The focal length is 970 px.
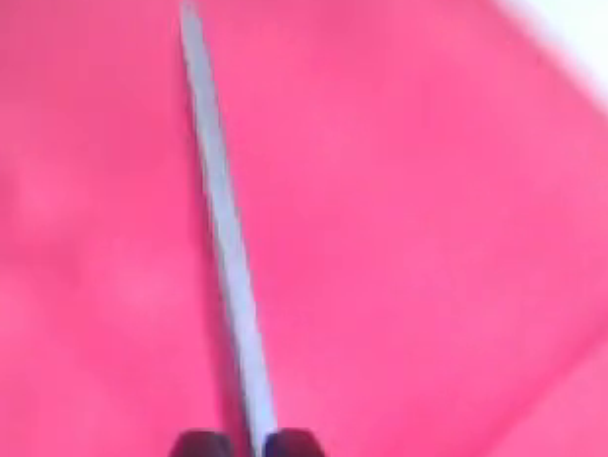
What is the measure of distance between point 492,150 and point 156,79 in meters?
0.09

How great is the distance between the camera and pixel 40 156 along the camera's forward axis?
0.792 ft

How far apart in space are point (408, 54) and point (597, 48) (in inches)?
2.21

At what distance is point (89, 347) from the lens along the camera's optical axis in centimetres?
22.9

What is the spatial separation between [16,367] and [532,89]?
0.15m

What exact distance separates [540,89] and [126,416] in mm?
142

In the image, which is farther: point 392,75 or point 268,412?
point 392,75

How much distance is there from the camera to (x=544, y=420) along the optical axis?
242mm

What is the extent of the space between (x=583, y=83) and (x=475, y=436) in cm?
10.5

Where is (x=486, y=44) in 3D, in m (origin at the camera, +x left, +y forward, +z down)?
(-0.051, 0.274, -0.051)

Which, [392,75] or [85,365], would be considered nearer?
[85,365]

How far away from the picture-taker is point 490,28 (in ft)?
0.91

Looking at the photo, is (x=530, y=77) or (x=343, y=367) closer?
(x=343, y=367)

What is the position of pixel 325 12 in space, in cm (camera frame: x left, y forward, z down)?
(-0.6, 26.8, -5.9)

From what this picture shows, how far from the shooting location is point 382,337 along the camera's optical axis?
0.792 feet

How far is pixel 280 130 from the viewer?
25.5 centimetres

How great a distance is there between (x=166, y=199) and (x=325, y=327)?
51 millimetres

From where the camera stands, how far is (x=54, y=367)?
0.23m

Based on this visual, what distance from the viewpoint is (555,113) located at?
0.27m

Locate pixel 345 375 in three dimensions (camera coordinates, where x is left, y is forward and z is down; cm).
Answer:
(-1.0, 23.7, 3.6)

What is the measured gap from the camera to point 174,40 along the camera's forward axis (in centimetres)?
25.8
